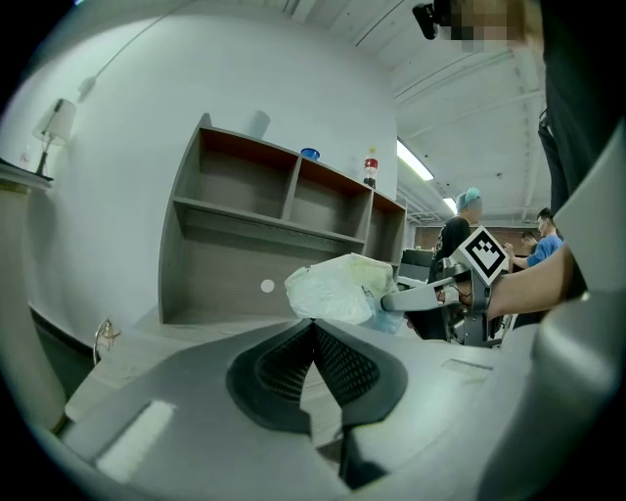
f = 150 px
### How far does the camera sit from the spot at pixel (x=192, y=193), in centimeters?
37.4 cm

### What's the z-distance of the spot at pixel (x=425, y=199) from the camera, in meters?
3.378 m

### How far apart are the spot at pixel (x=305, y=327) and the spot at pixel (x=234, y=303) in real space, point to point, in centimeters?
48.2 cm

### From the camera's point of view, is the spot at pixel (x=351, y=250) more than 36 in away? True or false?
false

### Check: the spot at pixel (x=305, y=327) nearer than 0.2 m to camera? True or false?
true

